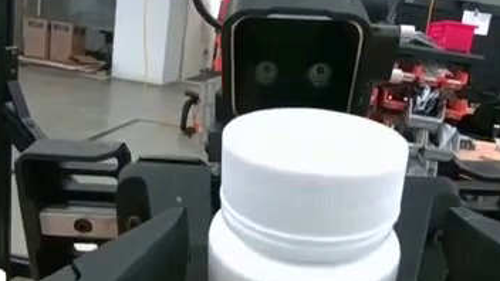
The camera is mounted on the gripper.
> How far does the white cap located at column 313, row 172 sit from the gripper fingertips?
3.7 centimeters
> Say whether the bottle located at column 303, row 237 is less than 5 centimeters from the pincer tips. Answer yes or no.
yes
